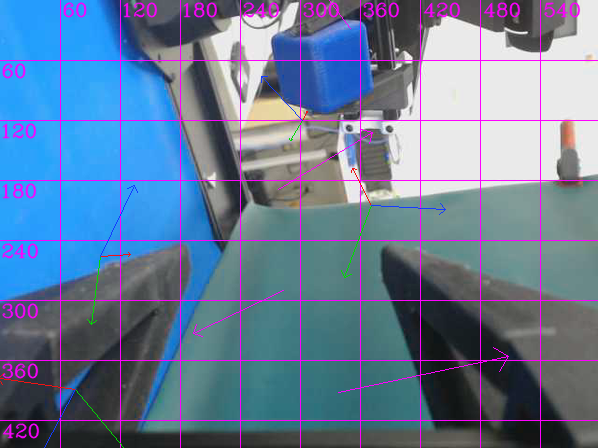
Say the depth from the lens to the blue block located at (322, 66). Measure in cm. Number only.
31.3

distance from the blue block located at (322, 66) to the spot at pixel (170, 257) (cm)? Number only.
20.1

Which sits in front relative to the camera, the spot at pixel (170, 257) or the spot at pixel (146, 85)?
spot at pixel (170, 257)

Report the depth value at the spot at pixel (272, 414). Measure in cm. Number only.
63.3

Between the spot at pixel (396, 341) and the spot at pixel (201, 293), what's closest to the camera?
spot at pixel (396, 341)

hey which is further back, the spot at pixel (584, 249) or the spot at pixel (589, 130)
spot at pixel (589, 130)

